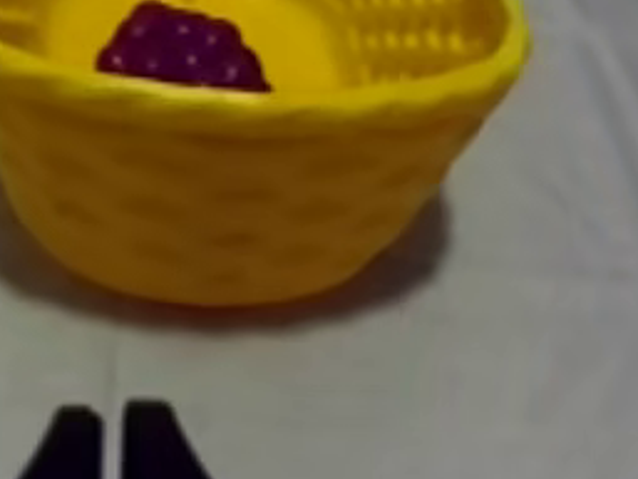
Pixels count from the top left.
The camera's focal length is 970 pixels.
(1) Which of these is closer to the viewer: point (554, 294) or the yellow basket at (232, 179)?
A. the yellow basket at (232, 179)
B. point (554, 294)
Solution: A
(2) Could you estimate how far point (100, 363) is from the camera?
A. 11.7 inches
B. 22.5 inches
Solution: A
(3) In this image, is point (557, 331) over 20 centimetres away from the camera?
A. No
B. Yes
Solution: B
